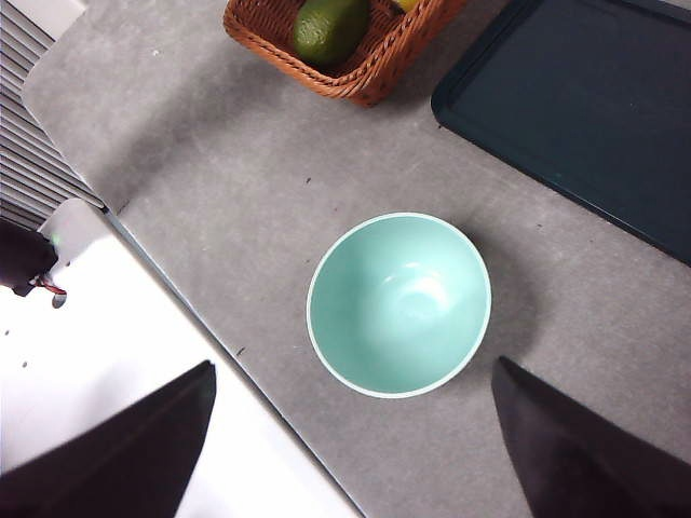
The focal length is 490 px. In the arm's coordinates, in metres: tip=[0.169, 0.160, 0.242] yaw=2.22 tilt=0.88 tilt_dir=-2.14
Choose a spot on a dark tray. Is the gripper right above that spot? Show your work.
Dark tray: pixel (572, 89)
Going straight down, the gripper lands at: (488, 443)
Gap right in the image ≈ 0.090 m
Gap up in the image ≈ 0.248 m
Image right, in the arm's axes = (cos(yaw), sin(yaw)) = (cos(2.22), sin(2.22)) = (-0.605, 0.797)
Image up, in the arm's axes = (-sin(yaw), cos(yaw)) = (-0.797, -0.605)
Move = gap right × image right + gap up × image up = 0.090 × (-0.605, 0.797) + 0.248 × (-0.797, -0.605) = (-0.252, -0.078) m
New position = tip + move = (0.169, 0.160) + (-0.252, -0.078) = (-0.083, 0.082) m
Distance to move = √((-0.252)² + (-0.078)²) = 0.264 m
Lined up (within 0.02 m)? 0.264 ≥ 0.02, so no
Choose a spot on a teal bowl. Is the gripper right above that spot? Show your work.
Teal bowl: pixel (400, 297)
Going straight down, the gripper lands at: (488, 443)
Gap right in the image ≈ -0.051 m
Gap up in the image ≈ 0.101 m
Image right, in the arm's axes = (cos(yaw), sin(yaw)) = (cos(2.22), sin(2.22)) = (-0.605, 0.797)
Image up, in the arm's axes = (-sin(yaw), cos(yaw)) = (-0.797, -0.605)
Move = gap right × image right + gap up × image up = -0.051 × (-0.605, 0.797) + 0.101 × (-0.797, -0.605) = (-0.050, -0.102) m
New position = tip + move = (0.169, 0.160) + (-0.050, -0.102) = (0.119, 0.058) m
Distance to move = √((-0.050)² + (-0.102)²) = 0.114 m
Lined up (within 0.02 m)? 0.114 ≥ 0.02, so no
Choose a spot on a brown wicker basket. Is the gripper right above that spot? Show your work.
Brown wicker basket: pixel (260, 24)
Going straight down, the gripper lands at: (488, 443)
Gap right in the image ≈ -0.166 m
Gap up in the image ≈ 0.378 m
Image right, in the arm's axes = (cos(yaw), sin(yaw)) = (cos(2.22), sin(2.22)) = (-0.605, 0.797)
Image up, in the arm's axes = (-sin(yaw), cos(yaw)) = (-0.797, -0.605)
Move = gap right × image right + gap up × image up = -0.166 × (-0.605, 0.797) + 0.378 × (-0.797, -0.605) = (-0.201, -0.361) m
New position = tip + move = (0.169, 0.160) + (-0.201, -0.361) = (-0.032, -0.201) m
Distance to move = √((-0.201)² + (-0.361)²) = 0.413 m
Lined up (within 0.02 m)? 0.413 ≥ 0.02, so no
